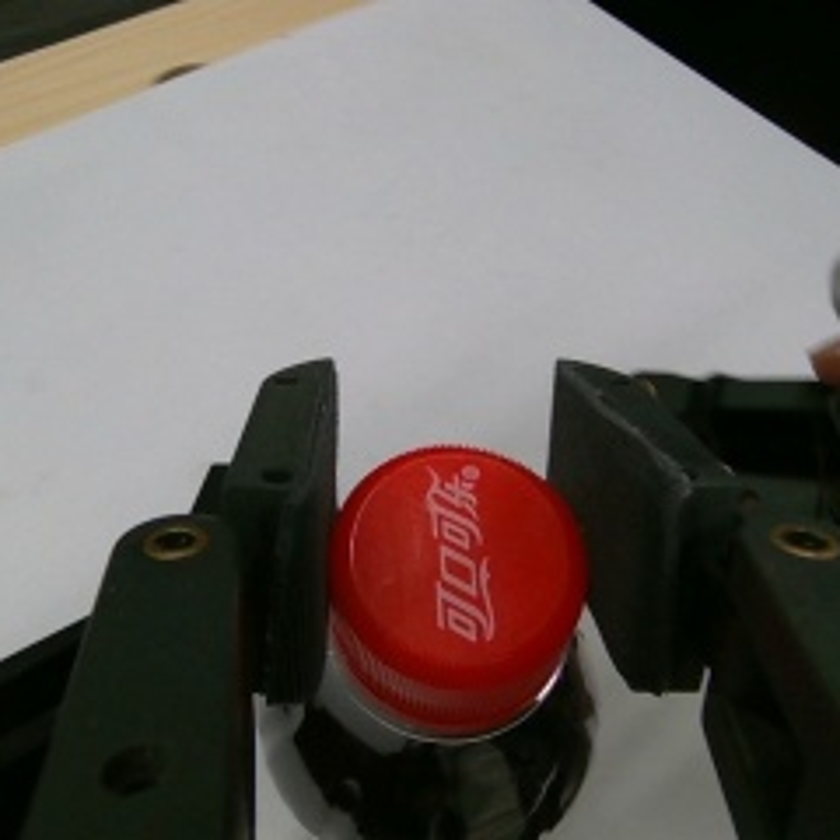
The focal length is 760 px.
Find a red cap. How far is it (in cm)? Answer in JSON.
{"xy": [456, 582], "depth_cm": 8.8}
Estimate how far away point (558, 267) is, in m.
0.369
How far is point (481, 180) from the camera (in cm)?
39.5
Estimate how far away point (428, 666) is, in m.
0.083
